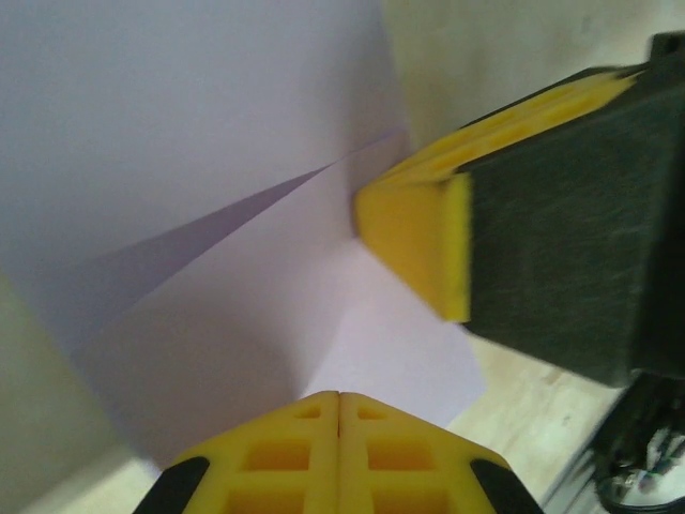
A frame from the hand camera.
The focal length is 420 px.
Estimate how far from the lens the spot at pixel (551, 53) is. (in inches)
Approx. 5.9 inches
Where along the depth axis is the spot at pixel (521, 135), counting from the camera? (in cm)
Approx. 8.5 centimetres
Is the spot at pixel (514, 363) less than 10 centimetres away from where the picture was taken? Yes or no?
No
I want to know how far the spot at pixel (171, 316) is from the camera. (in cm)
Approx. 9.1 centimetres
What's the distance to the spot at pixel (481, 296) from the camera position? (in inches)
Approx. 3.4 inches
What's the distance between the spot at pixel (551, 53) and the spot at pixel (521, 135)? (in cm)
Approx. 9.1 centimetres
